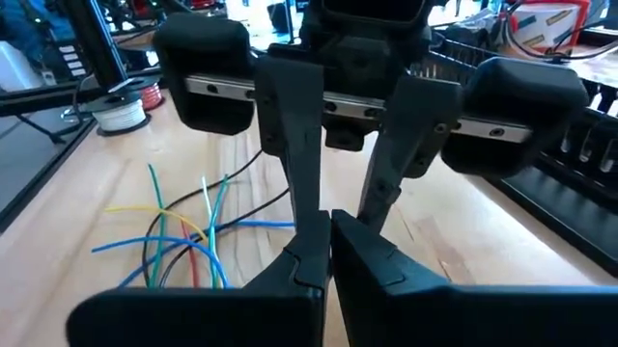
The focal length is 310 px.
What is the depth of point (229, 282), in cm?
17.7
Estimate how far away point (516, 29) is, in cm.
42.2
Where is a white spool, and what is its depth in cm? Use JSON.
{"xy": [123, 117], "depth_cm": 37.7}
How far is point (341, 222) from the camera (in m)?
0.093
